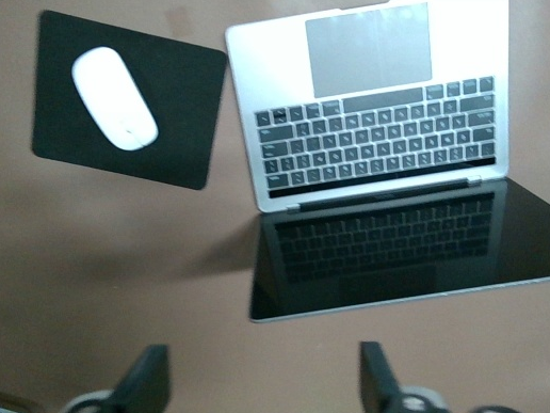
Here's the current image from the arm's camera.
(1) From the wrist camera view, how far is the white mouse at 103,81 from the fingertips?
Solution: approx. 385 mm
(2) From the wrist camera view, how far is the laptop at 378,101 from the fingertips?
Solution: approx. 364 mm
